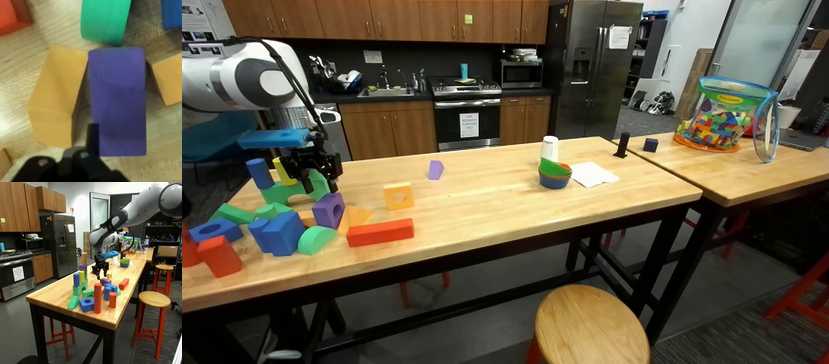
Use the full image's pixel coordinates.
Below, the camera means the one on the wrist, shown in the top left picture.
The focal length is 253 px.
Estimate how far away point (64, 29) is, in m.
0.241
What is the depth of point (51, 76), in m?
0.224
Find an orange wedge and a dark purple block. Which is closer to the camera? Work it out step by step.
Orange wedge: at (57, 96), depth ≈ 21.6 cm
Dark purple block: at (119, 103), depth ≈ 18.3 cm
Comparison: 18.3 < 21.6
Closer: dark purple block
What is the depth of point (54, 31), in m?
0.242
